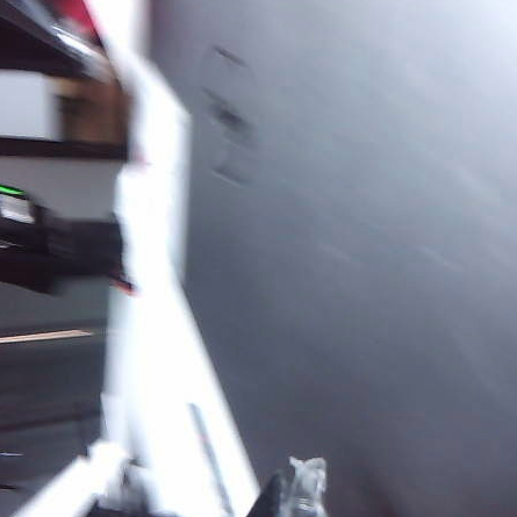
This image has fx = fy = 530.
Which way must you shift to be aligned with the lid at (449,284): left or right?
right
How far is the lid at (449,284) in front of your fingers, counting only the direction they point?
Approx. 45mm.
